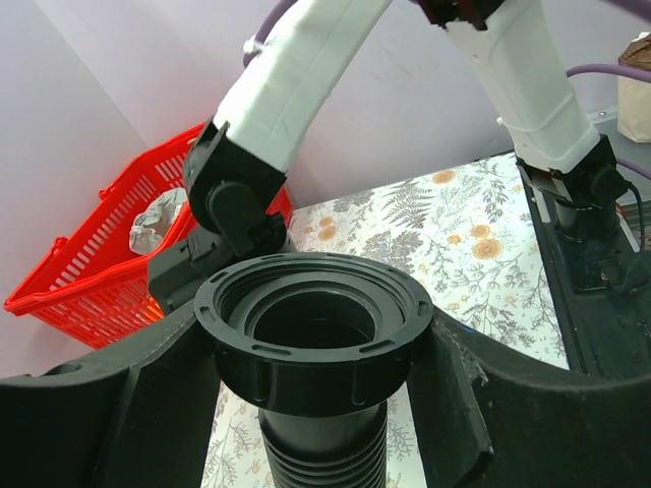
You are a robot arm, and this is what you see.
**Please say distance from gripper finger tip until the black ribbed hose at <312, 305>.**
1.3 centimeters

